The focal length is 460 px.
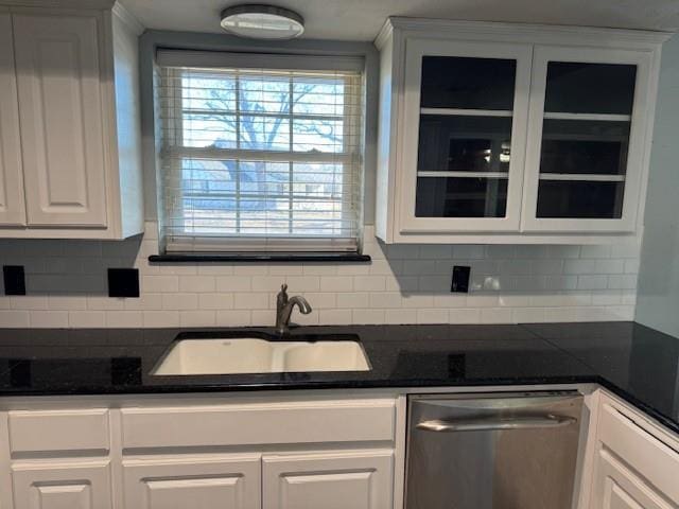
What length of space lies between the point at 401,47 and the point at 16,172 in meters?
1.44

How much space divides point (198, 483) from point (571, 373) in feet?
4.28

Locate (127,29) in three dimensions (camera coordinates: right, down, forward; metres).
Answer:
(-0.79, -0.85, 1.72)

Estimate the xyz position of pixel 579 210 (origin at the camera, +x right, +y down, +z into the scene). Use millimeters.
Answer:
(959, -176, 1830)

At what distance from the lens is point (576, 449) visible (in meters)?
1.59

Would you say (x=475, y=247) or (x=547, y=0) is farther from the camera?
(x=475, y=247)

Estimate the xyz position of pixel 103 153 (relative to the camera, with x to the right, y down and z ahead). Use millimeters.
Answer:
(-835, -358, 1621)

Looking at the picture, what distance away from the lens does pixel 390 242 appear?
5.85ft

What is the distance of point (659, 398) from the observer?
1379mm

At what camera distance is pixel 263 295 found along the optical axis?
2.04 metres

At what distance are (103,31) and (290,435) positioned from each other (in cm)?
150

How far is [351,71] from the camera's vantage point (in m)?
2.00

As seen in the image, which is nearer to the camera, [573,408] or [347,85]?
[573,408]

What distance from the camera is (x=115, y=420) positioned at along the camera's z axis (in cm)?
144

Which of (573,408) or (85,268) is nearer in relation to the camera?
(573,408)

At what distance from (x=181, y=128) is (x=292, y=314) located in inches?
37.1

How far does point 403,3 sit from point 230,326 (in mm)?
1440

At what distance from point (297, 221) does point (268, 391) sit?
841mm

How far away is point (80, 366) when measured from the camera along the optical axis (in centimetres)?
157

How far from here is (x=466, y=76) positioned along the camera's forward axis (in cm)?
172

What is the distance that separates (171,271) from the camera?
1985 millimetres
